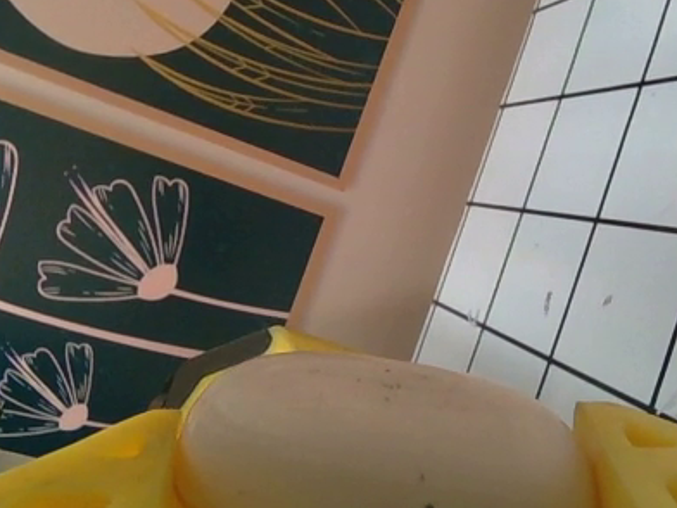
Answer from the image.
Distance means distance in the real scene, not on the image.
What's the distance between point (194, 107) and point (166, 484)?
Answer: 61cm.
Depth difference? point (194, 107) vs. point (166, 484).
Answer: 58cm.
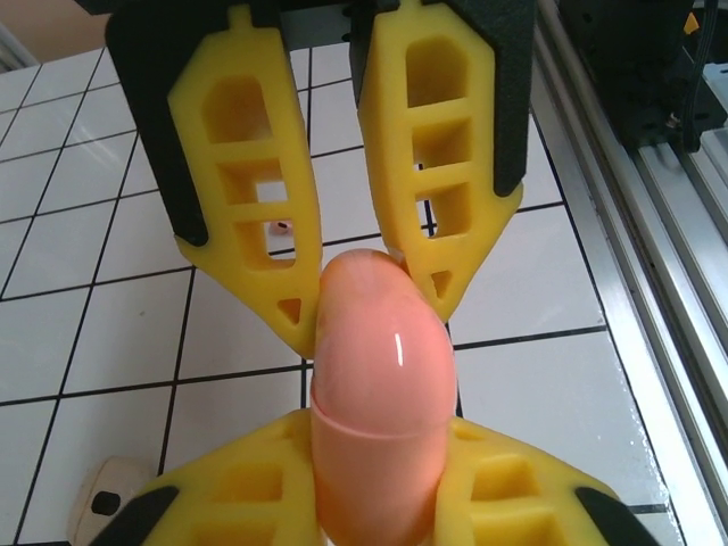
What's the distance between point (431, 134) and the pink charging case at (381, 377)?
Answer: 5cm.
